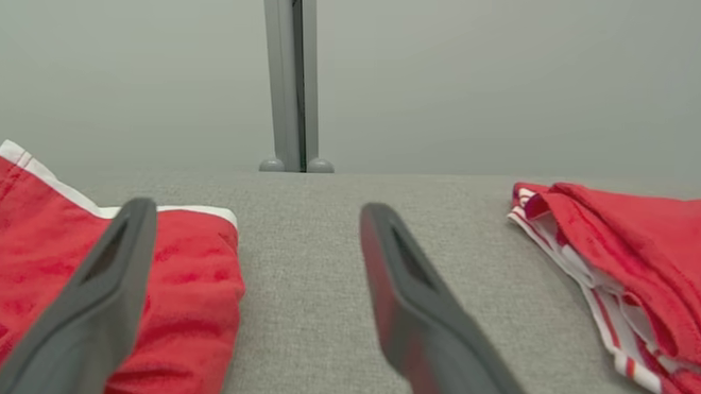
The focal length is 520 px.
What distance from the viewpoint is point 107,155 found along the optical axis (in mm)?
787

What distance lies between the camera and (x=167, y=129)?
0.76 m

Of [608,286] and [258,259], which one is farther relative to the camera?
[258,259]

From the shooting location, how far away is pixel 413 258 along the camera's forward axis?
9.3 cm

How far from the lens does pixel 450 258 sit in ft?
1.11

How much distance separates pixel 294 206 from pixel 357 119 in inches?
14.36

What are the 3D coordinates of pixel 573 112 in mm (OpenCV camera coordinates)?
(285, -112, 720)

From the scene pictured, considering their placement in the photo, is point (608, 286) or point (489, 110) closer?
point (608, 286)

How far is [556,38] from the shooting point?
2.222ft

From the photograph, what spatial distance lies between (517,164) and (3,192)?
2.152 feet

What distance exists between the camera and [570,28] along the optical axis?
0.67m

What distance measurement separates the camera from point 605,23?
666mm

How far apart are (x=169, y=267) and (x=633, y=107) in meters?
0.66

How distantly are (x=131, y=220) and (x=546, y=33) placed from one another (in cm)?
67.6

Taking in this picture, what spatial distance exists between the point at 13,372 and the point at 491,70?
700mm

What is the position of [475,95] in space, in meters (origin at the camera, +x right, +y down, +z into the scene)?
(0.162, -0.136, 0.716)

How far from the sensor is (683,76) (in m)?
0.69

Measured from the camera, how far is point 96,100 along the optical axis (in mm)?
742

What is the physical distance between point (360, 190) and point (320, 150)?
0.34 meters

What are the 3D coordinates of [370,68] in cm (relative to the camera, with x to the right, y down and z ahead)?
(2.5, -17.4, 70.5)

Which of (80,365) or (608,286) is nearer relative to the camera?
(80,365)

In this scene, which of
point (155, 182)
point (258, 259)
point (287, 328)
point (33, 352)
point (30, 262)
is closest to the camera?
point (33, 352)

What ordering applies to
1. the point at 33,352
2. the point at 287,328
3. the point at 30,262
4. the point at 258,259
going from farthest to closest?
the point at 258,259 → the point at 287,328 → the point at 30,262 → the point at 33,352
